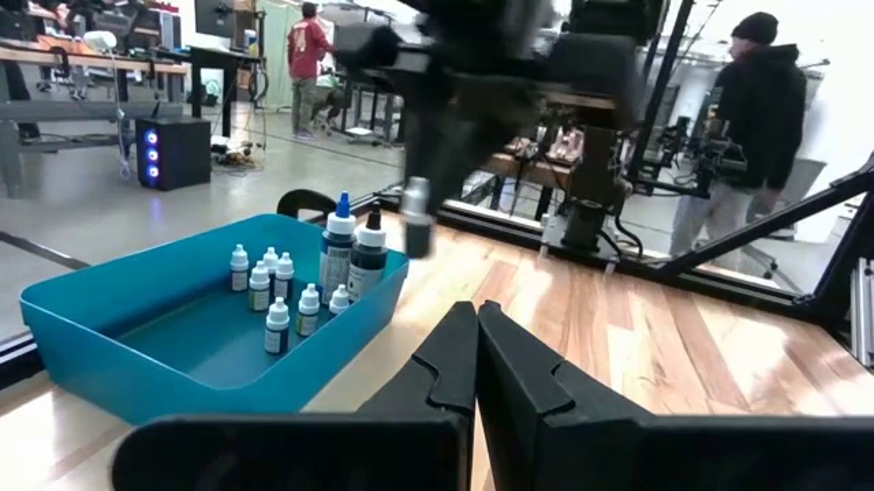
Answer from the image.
If this image is rotated 90 degrees counterclockwise, would the white cap located at (271, 258) end up above or below the gripper? Format: JSON
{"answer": "below"}
From the middle of the image, which direction, left or right, should a sideways sweep go so that it meets the white cap located at (271, 258) on its way to the border? Format: JSON
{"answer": "left"}
Would taping a card over the left half of the image leave the blue tray located at (146, 332) mostly uncovered? Format: JSON
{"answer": "no"}
